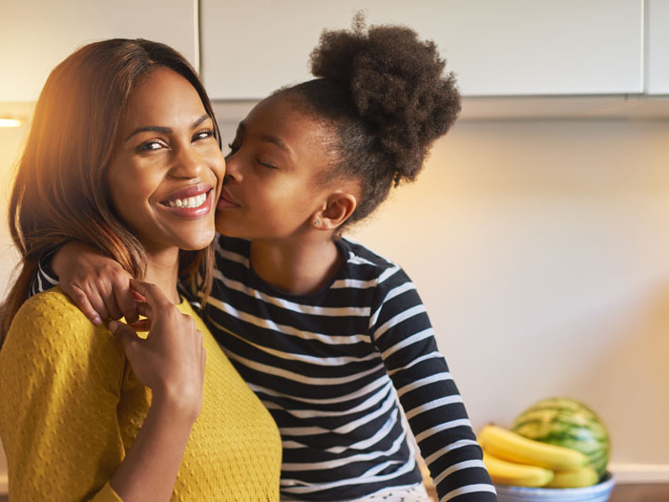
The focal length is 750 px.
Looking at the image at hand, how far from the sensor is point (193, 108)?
0.88 m

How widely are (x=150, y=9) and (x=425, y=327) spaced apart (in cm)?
65

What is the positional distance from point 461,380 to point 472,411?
0.07 metres

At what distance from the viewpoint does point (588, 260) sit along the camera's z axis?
63.2 inches

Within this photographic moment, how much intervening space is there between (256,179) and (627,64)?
625mm

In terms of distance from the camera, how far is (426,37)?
1.18 metres

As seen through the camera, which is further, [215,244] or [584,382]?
[584,382]

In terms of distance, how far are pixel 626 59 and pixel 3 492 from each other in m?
1.44

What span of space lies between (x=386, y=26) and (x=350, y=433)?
1.94 feet

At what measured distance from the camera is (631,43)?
119 cm

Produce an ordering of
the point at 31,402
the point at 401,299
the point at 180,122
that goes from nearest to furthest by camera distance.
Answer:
the point at 31,402, the point at 180,122, the point at 401,299

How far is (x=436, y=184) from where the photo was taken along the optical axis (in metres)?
1.59

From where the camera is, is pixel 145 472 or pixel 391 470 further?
pixel 391 470

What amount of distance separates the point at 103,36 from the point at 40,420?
678 millimetres

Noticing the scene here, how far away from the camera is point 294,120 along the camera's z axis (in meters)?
1.02

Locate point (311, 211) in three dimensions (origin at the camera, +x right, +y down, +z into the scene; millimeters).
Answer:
(-33, -56, 1073)

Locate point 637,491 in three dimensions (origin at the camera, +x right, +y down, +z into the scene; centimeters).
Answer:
(64, 51, 160)

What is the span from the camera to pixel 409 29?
1.07m

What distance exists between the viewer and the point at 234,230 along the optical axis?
1.03 m

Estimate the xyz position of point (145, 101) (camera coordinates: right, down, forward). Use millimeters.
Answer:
(-212, -168, 843)

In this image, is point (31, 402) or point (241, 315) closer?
point (31, 402)

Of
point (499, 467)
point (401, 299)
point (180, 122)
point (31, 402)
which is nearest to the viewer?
point (31, 402)

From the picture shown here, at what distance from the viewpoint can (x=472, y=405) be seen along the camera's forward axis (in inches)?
63.2
